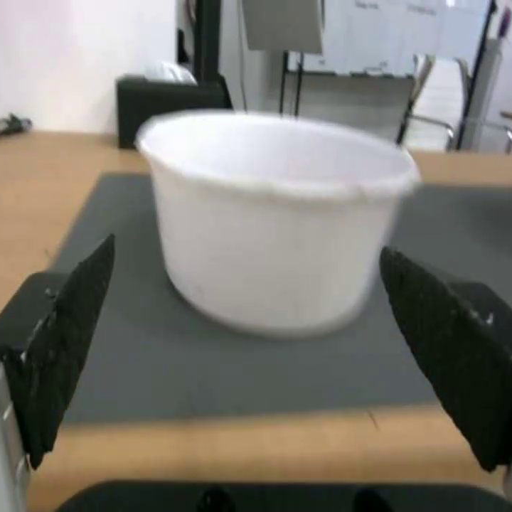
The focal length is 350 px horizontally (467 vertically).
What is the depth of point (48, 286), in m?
0.10
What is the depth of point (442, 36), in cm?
291.4
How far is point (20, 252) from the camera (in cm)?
33.4
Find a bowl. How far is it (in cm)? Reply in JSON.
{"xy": [277, 207], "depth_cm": 21.9}
